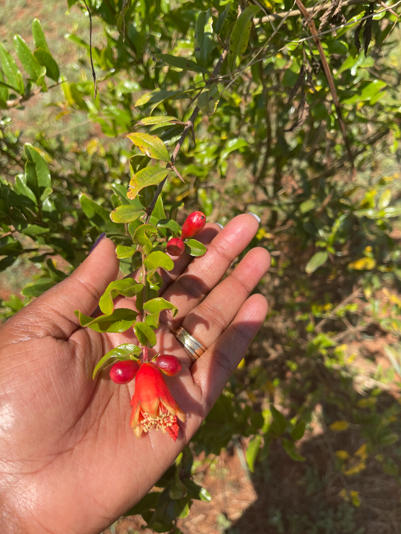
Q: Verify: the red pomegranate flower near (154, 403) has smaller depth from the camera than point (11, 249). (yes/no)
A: Yes
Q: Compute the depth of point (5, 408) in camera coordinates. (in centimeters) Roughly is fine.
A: 22
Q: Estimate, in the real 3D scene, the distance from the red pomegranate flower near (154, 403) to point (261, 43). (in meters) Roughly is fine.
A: 0.21
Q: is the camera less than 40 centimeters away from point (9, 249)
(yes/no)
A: Yes
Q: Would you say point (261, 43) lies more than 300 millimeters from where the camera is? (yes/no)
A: No
